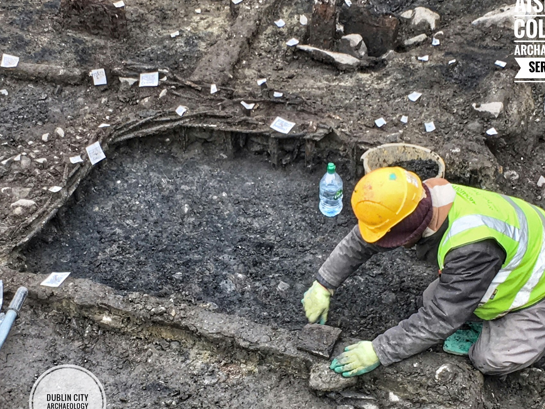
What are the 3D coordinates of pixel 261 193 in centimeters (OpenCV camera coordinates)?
(-10, -9, 499)

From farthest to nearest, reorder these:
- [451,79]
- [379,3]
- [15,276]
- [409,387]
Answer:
[379,3]
[451,79]
[15,276]
[409,387]

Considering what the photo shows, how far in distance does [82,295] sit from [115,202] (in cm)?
129

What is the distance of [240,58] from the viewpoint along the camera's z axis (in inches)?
246

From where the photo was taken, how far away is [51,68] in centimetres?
593

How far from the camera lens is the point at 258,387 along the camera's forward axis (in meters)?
3.37

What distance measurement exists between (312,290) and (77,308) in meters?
1.53

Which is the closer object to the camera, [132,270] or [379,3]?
[132,270]

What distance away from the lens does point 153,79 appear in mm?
5701

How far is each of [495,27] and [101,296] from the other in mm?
5034

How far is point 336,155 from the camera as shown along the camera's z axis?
16.7ft

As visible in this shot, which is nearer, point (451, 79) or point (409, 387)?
point (409, 387)

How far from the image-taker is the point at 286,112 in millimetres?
5353

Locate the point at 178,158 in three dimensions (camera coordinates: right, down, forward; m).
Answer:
(-0.86, -0.42, 5.35)

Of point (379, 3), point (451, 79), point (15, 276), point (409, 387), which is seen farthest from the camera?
point (379, 3)

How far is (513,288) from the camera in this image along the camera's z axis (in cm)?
297

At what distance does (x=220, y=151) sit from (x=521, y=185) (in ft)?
8.81

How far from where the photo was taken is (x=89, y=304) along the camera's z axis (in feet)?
12.1

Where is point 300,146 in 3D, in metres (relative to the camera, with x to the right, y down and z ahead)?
(0.25, -0.52, 5.15)

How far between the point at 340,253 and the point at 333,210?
4.50 feet

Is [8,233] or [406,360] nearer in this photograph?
[406,360]

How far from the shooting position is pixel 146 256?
171 inches

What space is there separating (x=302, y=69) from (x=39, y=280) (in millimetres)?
3612
